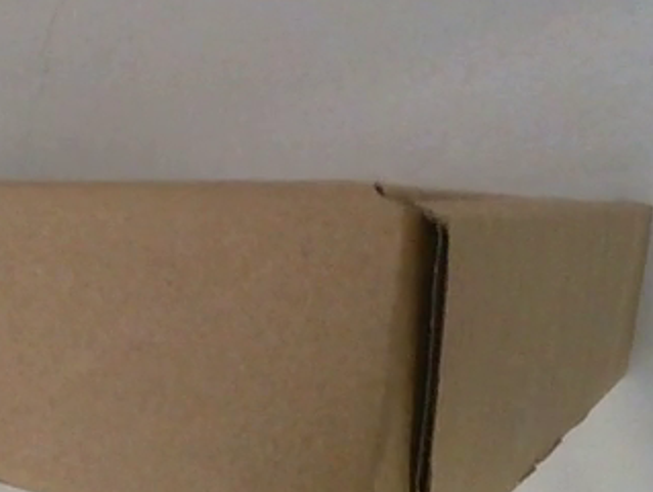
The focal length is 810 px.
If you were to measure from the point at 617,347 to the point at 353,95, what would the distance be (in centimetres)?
11.9

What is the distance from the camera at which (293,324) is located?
0.106m

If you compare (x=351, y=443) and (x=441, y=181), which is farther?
(x=441, y=181)

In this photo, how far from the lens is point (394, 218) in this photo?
0.327 ft

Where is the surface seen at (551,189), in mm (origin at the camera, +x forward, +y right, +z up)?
(251, 67, 17)

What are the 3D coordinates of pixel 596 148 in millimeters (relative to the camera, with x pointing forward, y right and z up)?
(245, 78, 28)

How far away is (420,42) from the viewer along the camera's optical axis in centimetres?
27.0

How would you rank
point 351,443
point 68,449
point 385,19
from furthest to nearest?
1. point 385,19
2. point 68,449
3. point 351,443

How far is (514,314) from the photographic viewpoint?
14.0 cm

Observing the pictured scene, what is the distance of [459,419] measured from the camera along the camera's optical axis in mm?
120

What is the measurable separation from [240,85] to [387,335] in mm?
219

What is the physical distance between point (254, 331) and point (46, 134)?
0.279 meters

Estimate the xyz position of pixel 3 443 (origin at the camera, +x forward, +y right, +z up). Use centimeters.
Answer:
(13.1, -5.5, -3.4)

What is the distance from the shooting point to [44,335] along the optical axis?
0.128 meters

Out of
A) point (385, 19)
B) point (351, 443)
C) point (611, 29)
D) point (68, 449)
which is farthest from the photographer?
point (385, 19)

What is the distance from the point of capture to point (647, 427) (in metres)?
0.239

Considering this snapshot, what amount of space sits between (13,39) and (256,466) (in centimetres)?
31.5

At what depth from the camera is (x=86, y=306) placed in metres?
0.123

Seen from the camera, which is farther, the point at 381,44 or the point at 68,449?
the point at 381,44

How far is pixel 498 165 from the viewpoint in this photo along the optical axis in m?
0.259

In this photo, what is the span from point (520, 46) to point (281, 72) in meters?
0.085

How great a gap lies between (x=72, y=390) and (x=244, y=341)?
0.034 m
